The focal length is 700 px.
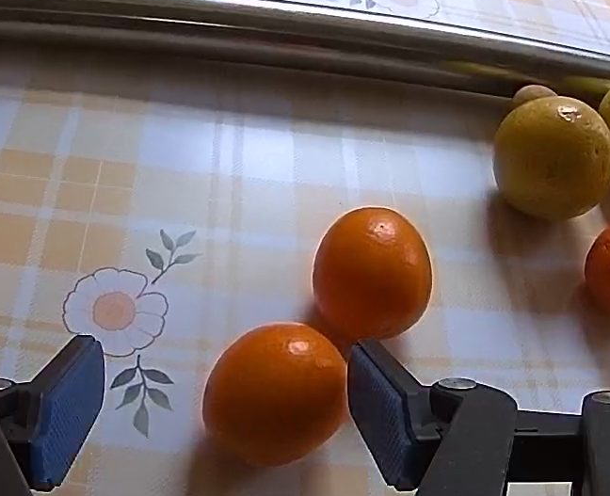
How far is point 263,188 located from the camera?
0.802 feet

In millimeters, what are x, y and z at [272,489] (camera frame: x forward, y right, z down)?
(181, -8, 65)

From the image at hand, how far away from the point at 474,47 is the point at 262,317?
151 mm

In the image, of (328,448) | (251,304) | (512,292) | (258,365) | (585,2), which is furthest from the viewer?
(585,2)

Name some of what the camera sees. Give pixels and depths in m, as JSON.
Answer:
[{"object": "steel pole", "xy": [142, 16], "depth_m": 0.260}]

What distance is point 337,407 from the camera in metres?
0.174

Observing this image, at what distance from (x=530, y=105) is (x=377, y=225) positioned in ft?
0.277

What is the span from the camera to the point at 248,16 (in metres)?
0.267

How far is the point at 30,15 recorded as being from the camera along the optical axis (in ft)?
0.829

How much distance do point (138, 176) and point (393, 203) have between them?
91 mm

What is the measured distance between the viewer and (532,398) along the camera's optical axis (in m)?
0.214

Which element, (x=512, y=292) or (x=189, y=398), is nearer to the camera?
(x=189, y=398)

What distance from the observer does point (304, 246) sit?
0.765 ft

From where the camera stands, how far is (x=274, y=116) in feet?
0.882

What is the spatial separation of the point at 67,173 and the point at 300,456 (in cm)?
12.5

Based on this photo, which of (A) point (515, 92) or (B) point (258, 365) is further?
(A) point (515, 92)

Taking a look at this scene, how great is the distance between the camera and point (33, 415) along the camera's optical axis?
97 millimetres

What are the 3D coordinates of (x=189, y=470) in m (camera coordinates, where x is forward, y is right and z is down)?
(0.180, -0.029, 0.059)
